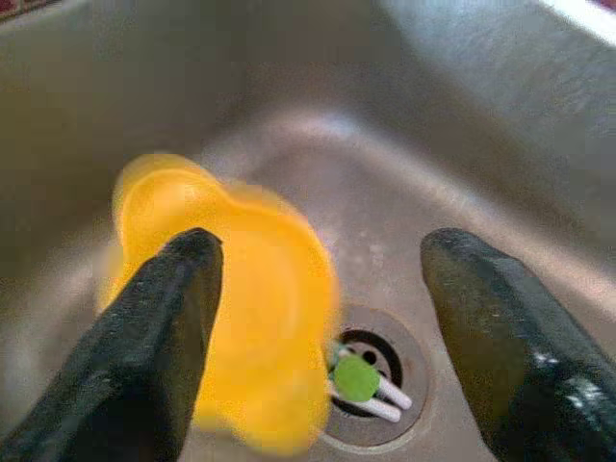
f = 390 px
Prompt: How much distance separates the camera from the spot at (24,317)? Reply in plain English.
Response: Seen from the camera, the spot at (24,317) lies at a depth of 23.1 cm.

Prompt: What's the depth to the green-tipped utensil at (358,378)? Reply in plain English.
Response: The depth at the green-tipped utensil at (358,378) is 21.9 cm.

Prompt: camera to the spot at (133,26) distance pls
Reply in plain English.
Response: From the look of it, the spot at (133,26) is 19.6 cm from the camera.

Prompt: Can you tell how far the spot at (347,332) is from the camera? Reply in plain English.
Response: The spot at (347,332) lies at roughly 23.8 cm from the camera.

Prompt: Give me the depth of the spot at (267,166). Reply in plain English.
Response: In this image, the depth of the spot at (267,166) is roughly 29.4 cm.

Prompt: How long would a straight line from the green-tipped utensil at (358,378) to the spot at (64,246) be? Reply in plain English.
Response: distance from the green-tipped utensil at (358,378) to the spot at (64,246) is roughly 19.6 cm

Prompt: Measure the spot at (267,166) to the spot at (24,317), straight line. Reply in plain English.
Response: From the spot at (267,166) to the spot at (24,317) it is 18.4 cm.

